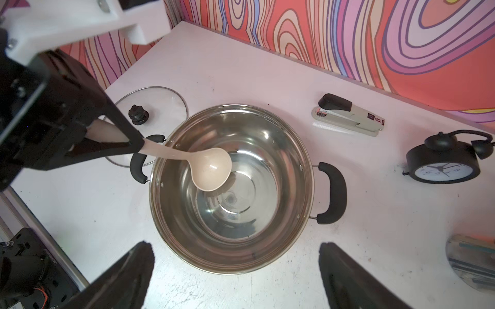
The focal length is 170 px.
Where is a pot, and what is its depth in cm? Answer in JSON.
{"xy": [231, 229], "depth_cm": 35.4}
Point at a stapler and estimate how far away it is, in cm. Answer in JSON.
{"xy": [336, 111], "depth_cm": 40.3}
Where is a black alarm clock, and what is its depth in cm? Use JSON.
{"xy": [442, 161], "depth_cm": 30.1}
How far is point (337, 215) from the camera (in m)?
0.244
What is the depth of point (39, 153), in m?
0.109
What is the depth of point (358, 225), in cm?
34.0
